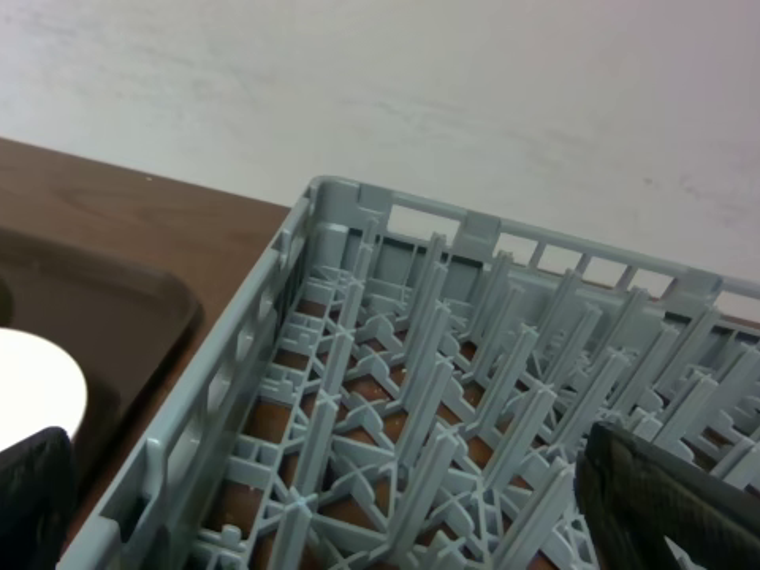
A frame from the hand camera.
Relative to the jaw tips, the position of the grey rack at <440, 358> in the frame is higher.
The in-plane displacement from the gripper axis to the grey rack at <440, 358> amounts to 6.2 centimetres to the right and 7.4 centimetres down.
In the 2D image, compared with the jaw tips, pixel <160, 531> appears lower.
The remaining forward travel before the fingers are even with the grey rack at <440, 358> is 15.3 centimetres.
